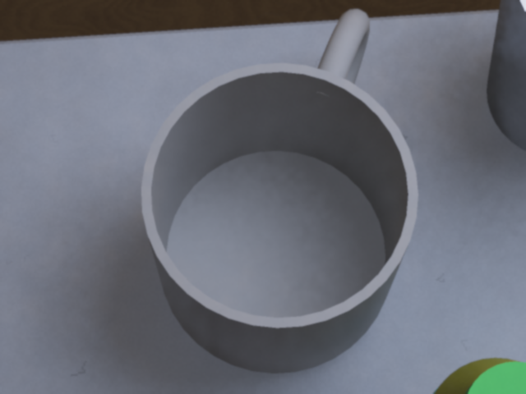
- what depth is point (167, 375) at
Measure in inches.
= 19.3
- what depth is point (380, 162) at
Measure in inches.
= 18.1
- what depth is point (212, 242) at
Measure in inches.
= 19.7
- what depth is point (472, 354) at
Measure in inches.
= 19.4
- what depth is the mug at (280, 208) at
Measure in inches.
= 19.8
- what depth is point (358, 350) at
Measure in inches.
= 19.4
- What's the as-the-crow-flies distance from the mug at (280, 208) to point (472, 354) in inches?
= 3.4
